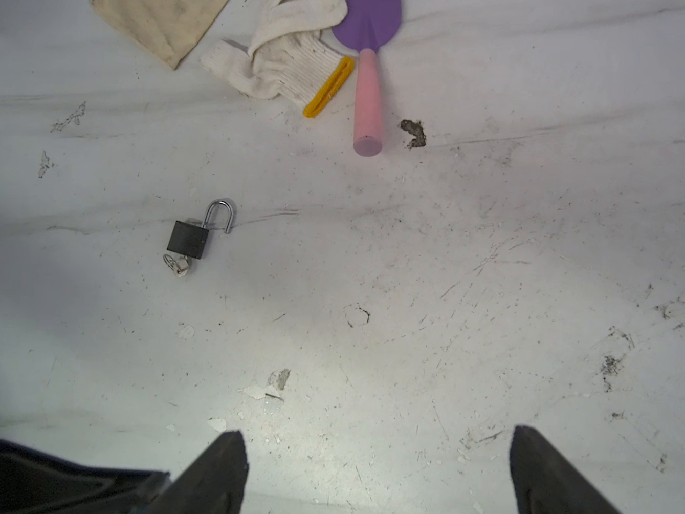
Along the viewing direction, how far away is pixel (478,17) in centimetres? Number only.
32.1

Pixel (322,490) closer than 40 cm to the lens? Yes or no?
yes

Can you tell me whether pixel (224,84) or pixel (479,68) is closer to the camera?
pixel (479,68)

camera to pixel (550,199) distance pls
I need it in centimetres. Number only.
28.9

how far is pixel (479,68) from pixel (224,84) in real life
I need it in centimetres. Number only.
25.9

